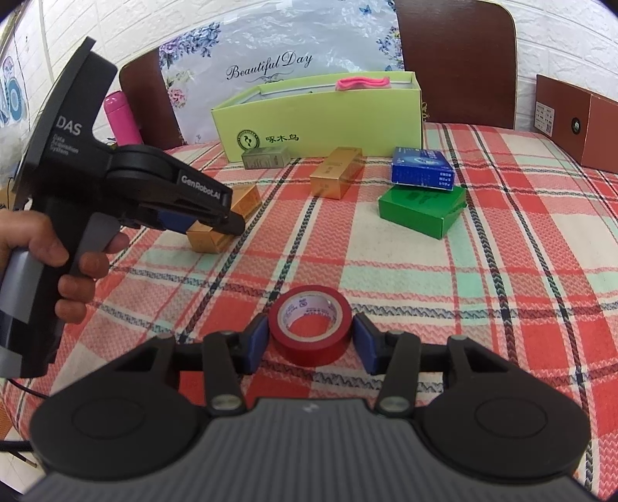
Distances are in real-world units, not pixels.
[INFO] the point at (336, 245) → the point at (519, 205) length: 7.5 in
[INFO] estimated depth of the point at (519, 205): 8.9 in
[INFO] the point at (372, 50) ↔ the point at (215, 210) distance: 16.0 in
[INFO] real distance the point at (208, 239) to the point at (314, 68): 14.7 in
[INFO] the point at (208, 239) camera range: 9.1 in
